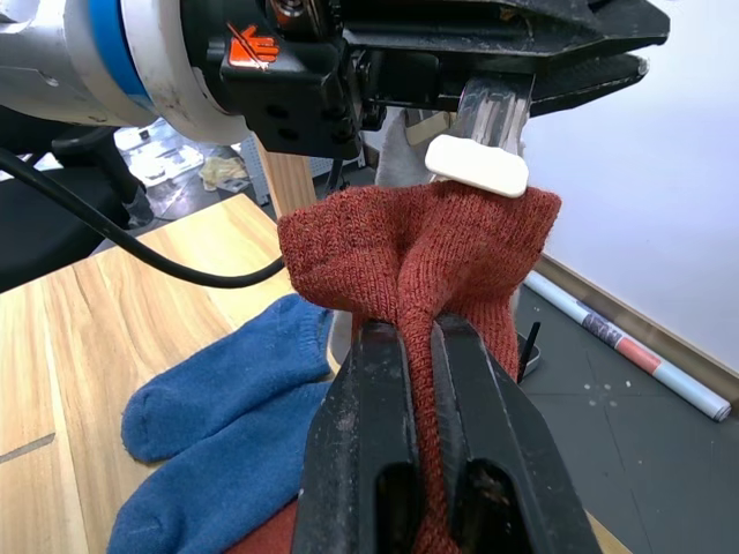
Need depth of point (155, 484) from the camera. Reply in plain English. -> Estimated at 269 millimetres.
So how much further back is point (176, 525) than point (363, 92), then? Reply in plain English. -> Close to 130 millimetres.
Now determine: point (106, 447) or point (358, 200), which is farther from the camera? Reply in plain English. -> Point (106, 447), it's more distant.
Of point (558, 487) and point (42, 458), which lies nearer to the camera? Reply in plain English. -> Point (558, 487) is nearer the lens.
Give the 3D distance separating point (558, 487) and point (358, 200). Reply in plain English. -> I'd say 63 millimetres.
